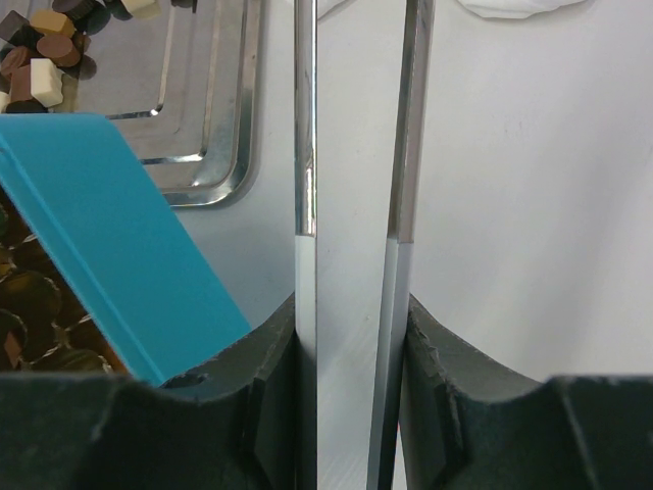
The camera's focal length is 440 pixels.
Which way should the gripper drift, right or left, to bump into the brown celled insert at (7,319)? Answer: Left
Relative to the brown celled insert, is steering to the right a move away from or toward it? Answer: Away from
